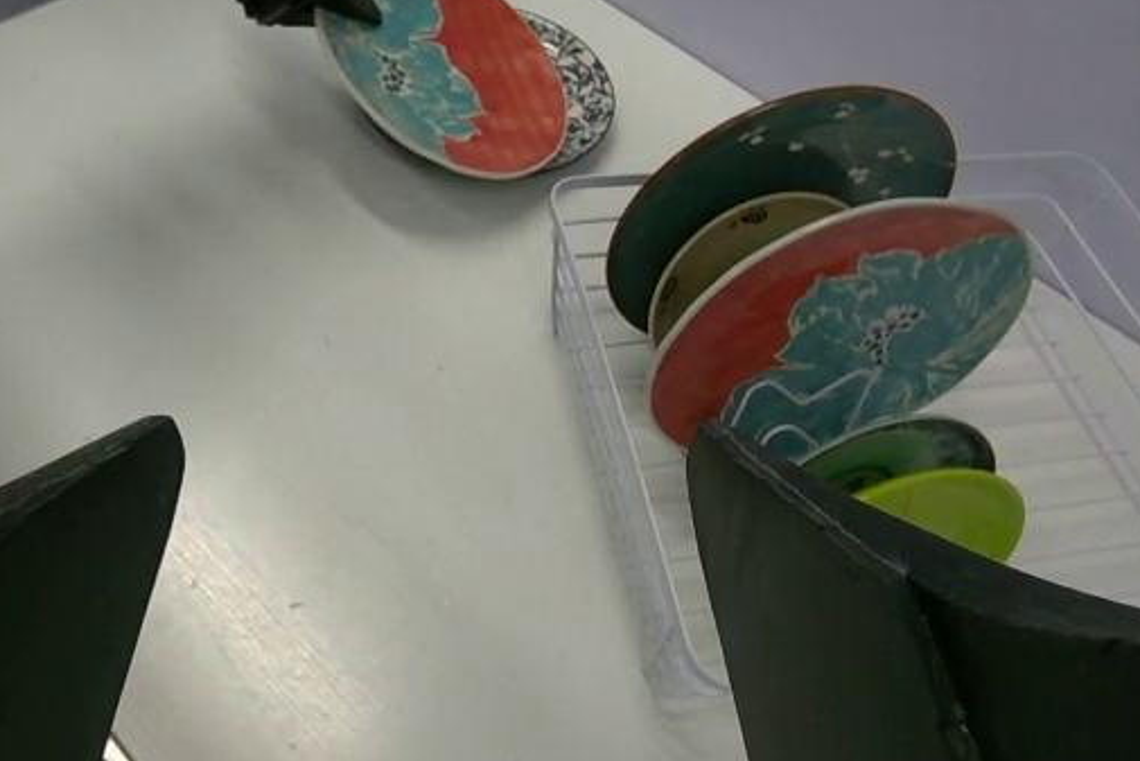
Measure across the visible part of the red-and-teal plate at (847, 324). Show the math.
Physical span ≈ 20.7 cm
Opposite edges: (652, 404), (1028, 250)
Span in pixels = √((1028 - 652)² + (404 - 250)²) = 406 px
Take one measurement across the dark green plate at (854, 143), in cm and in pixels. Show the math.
Physical span ≈ 19.5 cm
Opposite edges: (607, 259), (937, 113)
Span in pixels = √((937 - 607)² + (259 - 113)²) = 361 px
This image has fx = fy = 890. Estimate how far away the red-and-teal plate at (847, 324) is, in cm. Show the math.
Distance = focal length × physical span / span in pixels = 890 × 20.7 / 406 = 45.4 cm
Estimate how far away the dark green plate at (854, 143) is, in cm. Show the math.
Distance = focal length × physical span / span in pixels = 890 × 19.5 / 361 = 48.1 cm
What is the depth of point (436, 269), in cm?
63.8
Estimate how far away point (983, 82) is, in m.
0.651
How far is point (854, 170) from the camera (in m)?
0.524
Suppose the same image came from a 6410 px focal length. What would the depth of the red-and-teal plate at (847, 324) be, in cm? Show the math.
Distance = focal length × physical span / span in pixels = 6410 × 20.7 / 406 = 326.8 cm
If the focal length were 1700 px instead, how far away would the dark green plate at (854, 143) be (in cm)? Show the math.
Distance = focal length × physical span / span in pixels = 1700 × 19.5 / 361 = 91.8 cm
